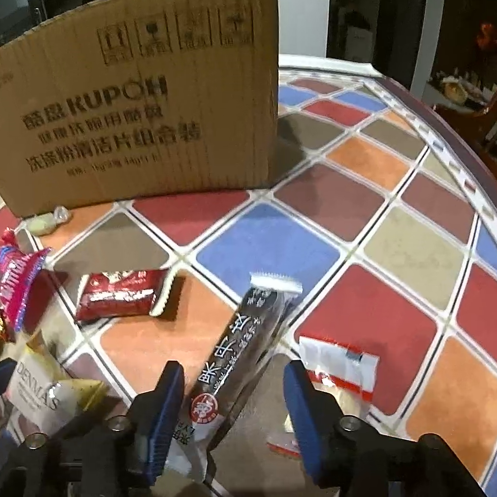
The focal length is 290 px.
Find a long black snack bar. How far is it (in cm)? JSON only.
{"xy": [246, 347], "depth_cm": 12.8}
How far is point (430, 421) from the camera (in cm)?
11.4
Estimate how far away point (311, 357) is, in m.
0.13
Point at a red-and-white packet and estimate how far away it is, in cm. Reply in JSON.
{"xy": [338, 366], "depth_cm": 12.9}
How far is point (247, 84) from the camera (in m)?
0.13
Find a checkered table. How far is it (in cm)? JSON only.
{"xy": [394, 247], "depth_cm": 17.3}
